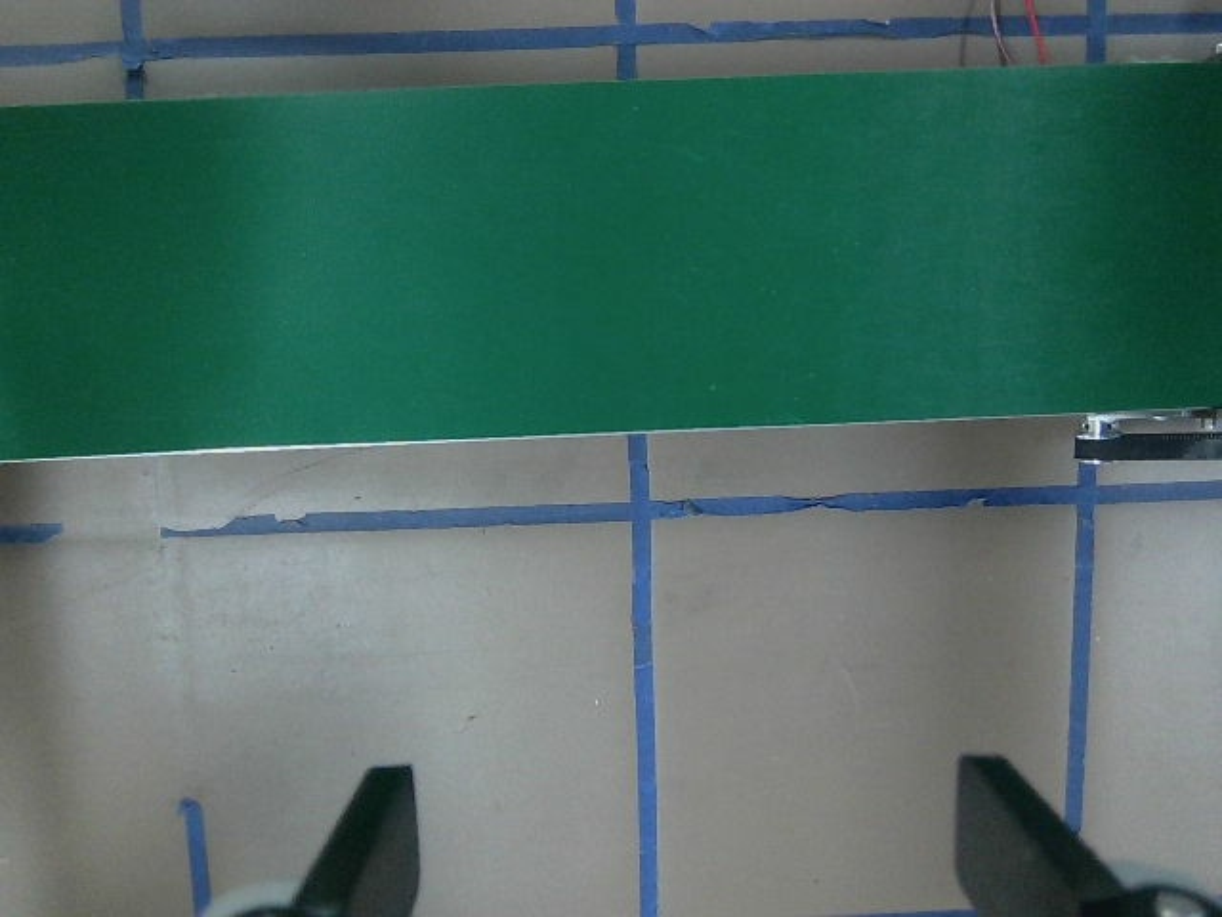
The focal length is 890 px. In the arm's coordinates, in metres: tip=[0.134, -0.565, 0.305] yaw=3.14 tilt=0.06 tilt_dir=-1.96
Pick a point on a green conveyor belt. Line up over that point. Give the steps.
Green conveyor belt: pixel (982, 243)
Spot straight below the gripper: (626, 536)
Error right in the picture ≈ 0.157 m
Error up in the picture ≈ 0.135 m
Picture right, in the arm's axes = (cos(yaw), sin(yaw)) = (cos(3.14), sin(3.14)) = (-1.000, 0.002)
Picture up, in the arm's axes = (-sin(yaw), cos(yaw)) = (-0.002, -1.000)
Move = error right * picture right + error up * picture up = 0.157 * (-1.000, 0.002) + 0.135 * (-0.002, -1.000) = (-0.157, -0.135) m
New position = tip + move = (0.134, -0.565) + (-0.157, -0.135) = (-0.023, -0.700) m
Distance to move = sqrt((-0.157)^2 + (-0.135)^2) = 0.207 m
Lined up before moving (within 0.02 m)? 0.207 >= 0.02, so no
